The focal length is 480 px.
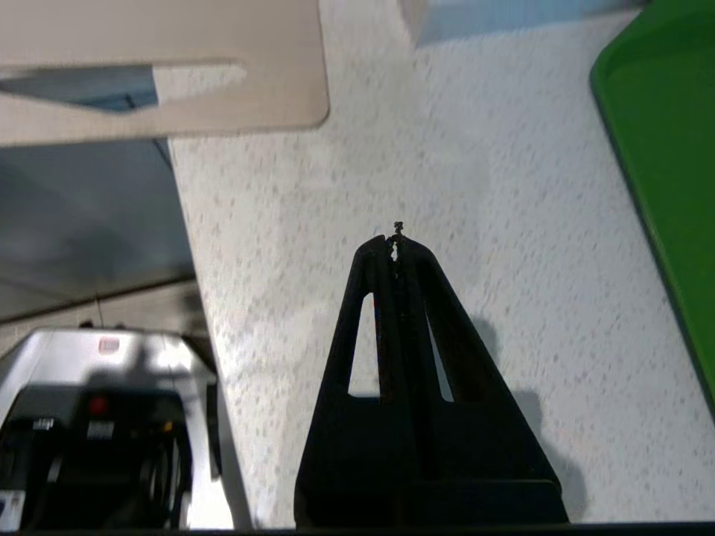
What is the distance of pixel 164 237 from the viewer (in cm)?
74.2

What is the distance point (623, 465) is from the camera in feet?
0.946

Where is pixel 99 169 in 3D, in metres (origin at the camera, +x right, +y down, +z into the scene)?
(-0.252, -0.096, 0.460)

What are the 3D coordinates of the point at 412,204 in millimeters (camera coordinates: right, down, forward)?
(34, -40, 305)

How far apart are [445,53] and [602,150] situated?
12.7cm

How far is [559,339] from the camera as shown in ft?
0.985

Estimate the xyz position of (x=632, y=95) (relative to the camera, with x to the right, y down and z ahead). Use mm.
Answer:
(195, -122, 343)

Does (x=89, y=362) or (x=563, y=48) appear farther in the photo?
(x=89, y=362)

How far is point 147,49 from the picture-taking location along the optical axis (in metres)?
0.297

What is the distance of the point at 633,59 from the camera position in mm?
347

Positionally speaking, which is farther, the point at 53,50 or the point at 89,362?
the point at 89,362

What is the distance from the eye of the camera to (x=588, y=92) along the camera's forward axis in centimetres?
33.9

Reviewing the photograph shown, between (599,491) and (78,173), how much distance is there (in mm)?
500

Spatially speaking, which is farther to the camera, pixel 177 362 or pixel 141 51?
pixel 177 362

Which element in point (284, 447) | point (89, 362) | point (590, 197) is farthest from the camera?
point (89, 362)

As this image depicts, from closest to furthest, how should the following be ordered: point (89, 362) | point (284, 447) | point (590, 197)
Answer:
point (284, 447), point (590, 197), point (89, 362)

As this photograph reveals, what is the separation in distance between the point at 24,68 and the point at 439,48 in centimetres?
26.3

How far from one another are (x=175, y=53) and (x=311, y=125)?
9.7 cm

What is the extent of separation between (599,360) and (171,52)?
1.083 ft

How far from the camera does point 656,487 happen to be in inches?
11.34

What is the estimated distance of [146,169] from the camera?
0.489 metres

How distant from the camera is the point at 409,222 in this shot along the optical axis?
0.301 meters
